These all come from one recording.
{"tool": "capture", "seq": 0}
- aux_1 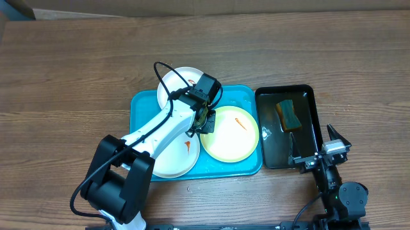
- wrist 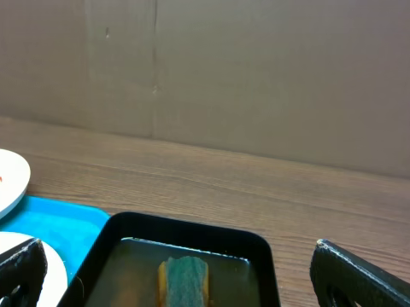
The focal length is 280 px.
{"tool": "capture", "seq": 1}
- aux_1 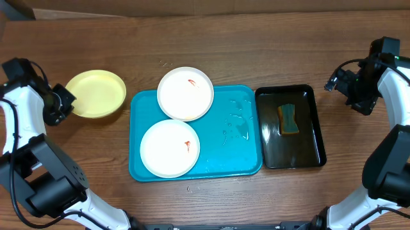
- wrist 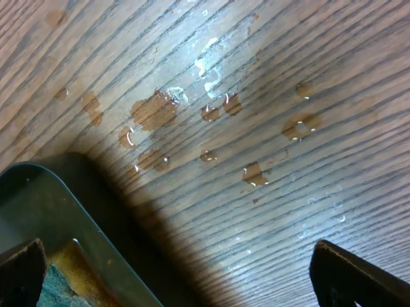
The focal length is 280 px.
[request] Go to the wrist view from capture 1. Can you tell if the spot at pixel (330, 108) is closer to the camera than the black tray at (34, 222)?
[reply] Yes.
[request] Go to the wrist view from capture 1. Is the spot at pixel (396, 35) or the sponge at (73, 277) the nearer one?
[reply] The spot at pixel (396, 35).
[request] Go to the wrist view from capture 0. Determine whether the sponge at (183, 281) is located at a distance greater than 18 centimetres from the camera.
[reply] Yes.
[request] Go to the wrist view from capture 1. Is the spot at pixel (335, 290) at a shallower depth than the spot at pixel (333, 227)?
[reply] Yes.
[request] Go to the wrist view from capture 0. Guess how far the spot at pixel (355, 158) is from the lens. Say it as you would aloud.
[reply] Sixty-one centimetres.
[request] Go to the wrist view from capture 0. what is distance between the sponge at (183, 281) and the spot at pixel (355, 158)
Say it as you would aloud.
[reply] Fifty centimetres.
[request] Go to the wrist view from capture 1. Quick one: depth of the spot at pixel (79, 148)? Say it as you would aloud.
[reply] Eighteen centimetres.
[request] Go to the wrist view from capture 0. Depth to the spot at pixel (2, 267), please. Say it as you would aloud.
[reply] Seven centimetres.
